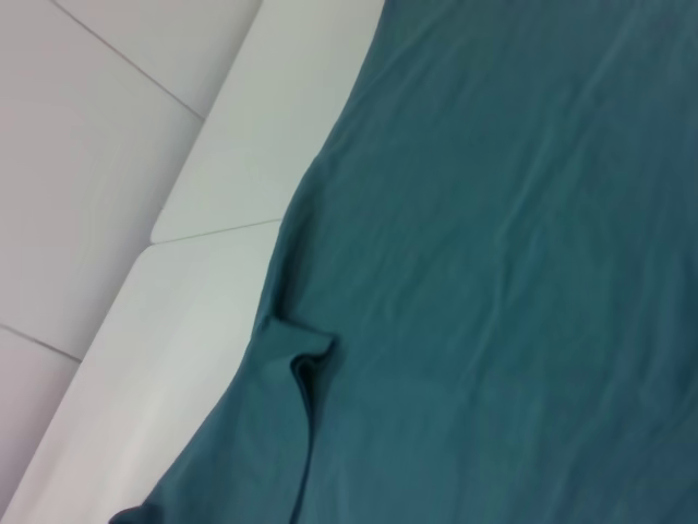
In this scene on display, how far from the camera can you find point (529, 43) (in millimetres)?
509

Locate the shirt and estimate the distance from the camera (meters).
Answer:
(492, 273), 0.419 meters

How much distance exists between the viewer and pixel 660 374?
31.5 cm

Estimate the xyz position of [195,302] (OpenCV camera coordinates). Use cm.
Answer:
(-16.4, 4.0, 67.9)

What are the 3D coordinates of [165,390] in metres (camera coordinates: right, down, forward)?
(-0.182, 0.120, 0.633)

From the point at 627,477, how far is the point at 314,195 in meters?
0.384

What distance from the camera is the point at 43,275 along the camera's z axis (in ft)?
2.620

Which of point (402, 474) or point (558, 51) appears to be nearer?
point (402, 474)

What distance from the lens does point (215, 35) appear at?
945mm

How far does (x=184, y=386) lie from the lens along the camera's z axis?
61.1 cm

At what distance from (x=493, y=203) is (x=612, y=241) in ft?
0.321

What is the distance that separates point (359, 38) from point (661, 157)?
42.3 cm

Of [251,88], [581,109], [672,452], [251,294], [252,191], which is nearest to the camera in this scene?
[672,452]

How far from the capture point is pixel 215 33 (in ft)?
3.099

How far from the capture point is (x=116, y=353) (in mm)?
753

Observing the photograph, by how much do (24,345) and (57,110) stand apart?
0.284m

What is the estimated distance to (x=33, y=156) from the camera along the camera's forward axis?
0.789 m

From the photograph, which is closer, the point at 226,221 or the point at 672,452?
the point at 672,452
